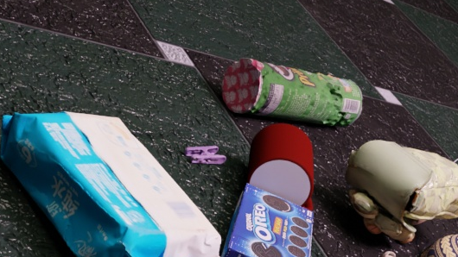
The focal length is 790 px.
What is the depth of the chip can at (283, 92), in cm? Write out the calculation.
Opposite edges: (221, 83), (362, 102)
Actual size parallel to the image plane ≈ 19.5 cm
Size in the image = √((362 - 221)² + (102 - 83)²) = 142 px
Distance = focal length · actual size / size in the image = 790 · 19.5 / 142 = 108.5 cm
